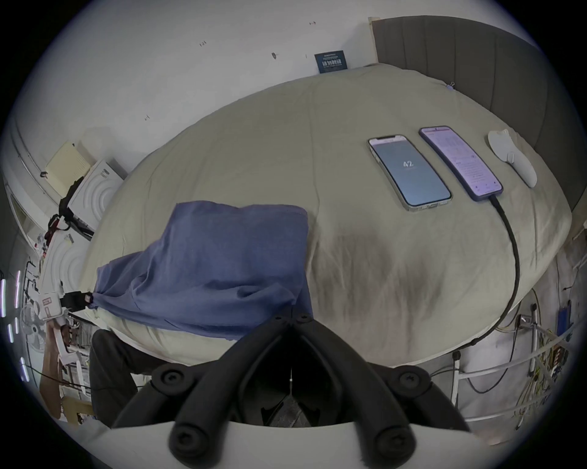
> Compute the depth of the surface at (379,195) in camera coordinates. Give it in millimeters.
186 mm
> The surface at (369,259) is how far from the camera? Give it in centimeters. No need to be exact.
16 cm
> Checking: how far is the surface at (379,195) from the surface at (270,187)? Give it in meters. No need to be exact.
0.15 m
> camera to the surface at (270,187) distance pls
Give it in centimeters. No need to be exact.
25 cm
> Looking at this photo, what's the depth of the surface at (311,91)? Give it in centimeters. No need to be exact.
44 cm
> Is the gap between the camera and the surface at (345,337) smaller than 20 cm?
yep
